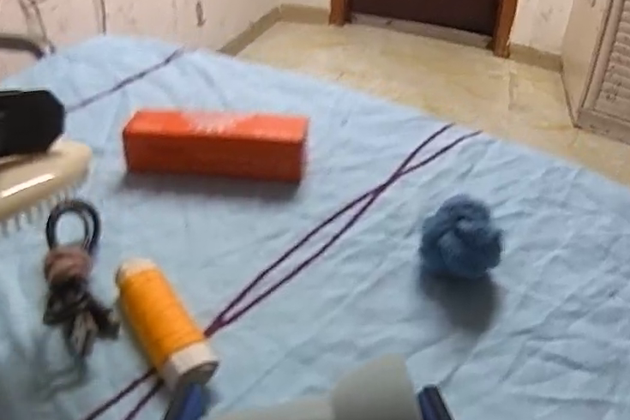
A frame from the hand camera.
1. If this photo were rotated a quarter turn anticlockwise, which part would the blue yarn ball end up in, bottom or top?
top
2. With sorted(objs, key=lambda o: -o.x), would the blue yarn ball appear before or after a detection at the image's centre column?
before
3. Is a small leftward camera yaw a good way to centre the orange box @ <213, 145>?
yes
